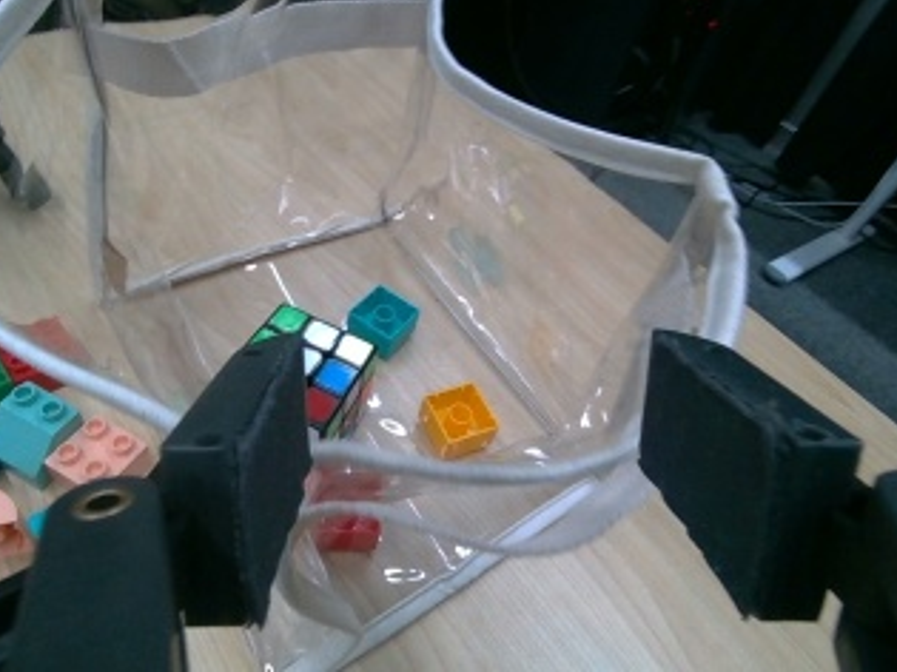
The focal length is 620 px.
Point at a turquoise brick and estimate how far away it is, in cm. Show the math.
Pixel: (385, 314)
Endpoints: (362, 302), (406, 338)
Apparent size = sqrt((406 - 362)^2 + (338 - 302)^2) = 57 px
Actual size ≈ 3.5 cm
Distance from the camera = focal length * actual size / apparent size = 620 * 3.5 / 57 = 38.1 cm
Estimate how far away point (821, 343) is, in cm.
150.4
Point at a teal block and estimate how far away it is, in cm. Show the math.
Pixel: (35, 420)
Endpoints: (10, 468), (51, 393)
Apparent size = sqrt((51 - 10)^2 + (468 - 393)^2) = 85 px
Actual size ≈ 3.8 cm
Distance from the camera = focal length * actual size / apparent size = 620 * 3.8 / 85 = 27.7 cm
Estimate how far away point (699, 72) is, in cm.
151.5
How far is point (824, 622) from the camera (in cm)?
31.9
